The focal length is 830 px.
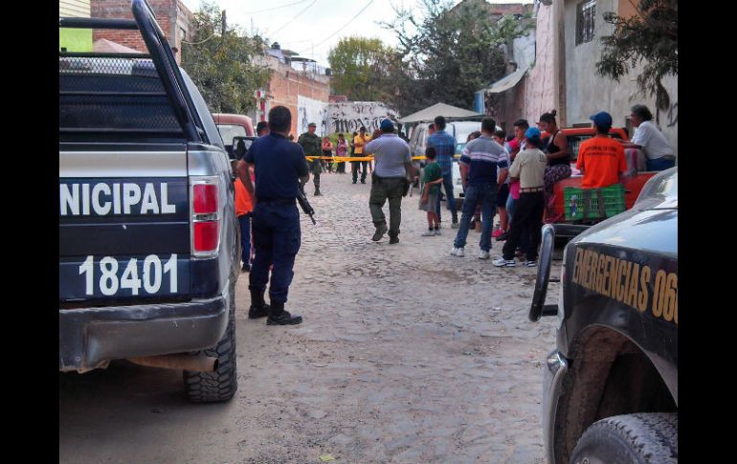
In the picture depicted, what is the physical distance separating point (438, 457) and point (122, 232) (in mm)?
1979

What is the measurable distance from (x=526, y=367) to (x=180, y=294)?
2.88 m

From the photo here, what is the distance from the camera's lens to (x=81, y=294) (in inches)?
157

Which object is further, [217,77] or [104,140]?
[217,77]

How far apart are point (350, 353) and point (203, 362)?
6.81 ft

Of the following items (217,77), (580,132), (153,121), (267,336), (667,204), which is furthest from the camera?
(217,77)

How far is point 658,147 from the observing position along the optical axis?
10438mm

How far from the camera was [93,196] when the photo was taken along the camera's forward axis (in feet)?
13.1

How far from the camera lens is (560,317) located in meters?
2.91

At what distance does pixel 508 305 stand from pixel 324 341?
2.19 meters

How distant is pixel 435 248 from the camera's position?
39.1 ft

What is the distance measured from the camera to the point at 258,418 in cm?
493

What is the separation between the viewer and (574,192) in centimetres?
987

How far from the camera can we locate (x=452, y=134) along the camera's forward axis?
1884 centimetres

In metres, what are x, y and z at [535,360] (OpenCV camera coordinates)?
(1.24, 0.95, 6.18)

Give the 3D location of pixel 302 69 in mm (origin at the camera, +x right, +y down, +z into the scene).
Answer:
(-5674, -14081, 71938)

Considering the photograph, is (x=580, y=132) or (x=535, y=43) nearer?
(x=580, y=132)

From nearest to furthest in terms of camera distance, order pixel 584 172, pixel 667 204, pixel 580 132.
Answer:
1. pixel 667 204
2. pixel 584 172
3. pixel 580 132

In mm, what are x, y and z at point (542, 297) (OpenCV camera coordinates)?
(648, 243, 3102)

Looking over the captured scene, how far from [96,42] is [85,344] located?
13.1 m

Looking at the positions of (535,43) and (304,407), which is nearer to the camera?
(304,407)

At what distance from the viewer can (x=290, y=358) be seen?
20.5ft

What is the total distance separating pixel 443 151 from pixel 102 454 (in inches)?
424
